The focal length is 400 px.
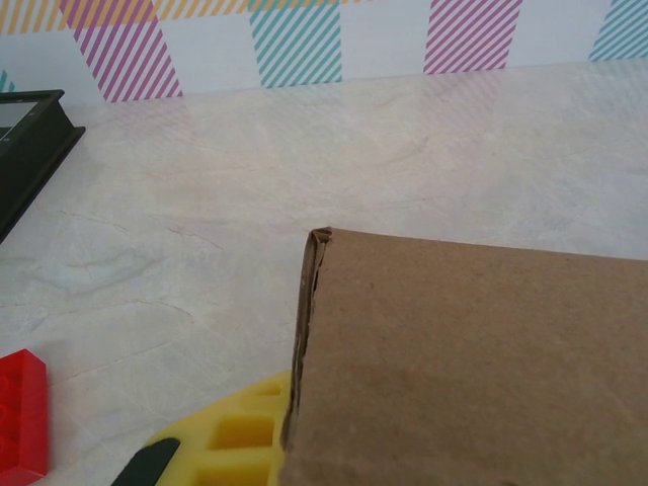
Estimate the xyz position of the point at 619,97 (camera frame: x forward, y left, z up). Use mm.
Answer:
(372, -284, 139)

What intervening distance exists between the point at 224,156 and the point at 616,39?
1.365ft

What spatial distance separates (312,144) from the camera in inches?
14.07

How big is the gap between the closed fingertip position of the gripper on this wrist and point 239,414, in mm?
28

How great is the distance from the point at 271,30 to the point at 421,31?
0.149 m

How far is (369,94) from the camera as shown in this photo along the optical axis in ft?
1.338

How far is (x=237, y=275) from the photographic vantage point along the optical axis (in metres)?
0.264

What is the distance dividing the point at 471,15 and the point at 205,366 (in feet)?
1.300

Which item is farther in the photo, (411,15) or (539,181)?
(411,15)

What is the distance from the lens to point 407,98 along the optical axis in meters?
0.396

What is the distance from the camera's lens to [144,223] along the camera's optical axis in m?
0.304

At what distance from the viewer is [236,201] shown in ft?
1.026

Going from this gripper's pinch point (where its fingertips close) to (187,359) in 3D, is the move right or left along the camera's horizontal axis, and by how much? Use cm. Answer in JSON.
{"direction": "left", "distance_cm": 7.5}

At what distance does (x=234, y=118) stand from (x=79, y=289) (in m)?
0.216

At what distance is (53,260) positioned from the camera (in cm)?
28.5

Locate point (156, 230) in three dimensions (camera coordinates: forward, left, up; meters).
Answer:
(0.298, 0.122, 0.011)

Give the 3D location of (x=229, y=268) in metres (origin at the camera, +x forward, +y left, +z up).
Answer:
(0.268, 0.060, -0.017)

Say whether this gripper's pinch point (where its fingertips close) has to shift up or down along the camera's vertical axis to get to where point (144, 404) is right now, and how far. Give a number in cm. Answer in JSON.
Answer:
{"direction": "down", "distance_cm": 5.0}

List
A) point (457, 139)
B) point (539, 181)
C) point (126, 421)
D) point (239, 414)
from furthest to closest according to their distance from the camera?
point (457, 139), point (539, 181), point (126, 421), point (239, 414)

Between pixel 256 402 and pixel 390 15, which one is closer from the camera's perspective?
pixel 256 402

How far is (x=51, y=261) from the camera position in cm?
28.5

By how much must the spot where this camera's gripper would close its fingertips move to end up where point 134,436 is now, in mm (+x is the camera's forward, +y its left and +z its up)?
(107, 94, -62)

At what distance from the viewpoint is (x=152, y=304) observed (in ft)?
0.831

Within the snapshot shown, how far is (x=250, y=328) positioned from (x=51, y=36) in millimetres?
368

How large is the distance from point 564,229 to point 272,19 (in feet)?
1.040

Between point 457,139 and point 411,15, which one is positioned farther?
point 411,15

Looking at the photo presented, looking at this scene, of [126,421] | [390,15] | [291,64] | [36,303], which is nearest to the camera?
[126,421]
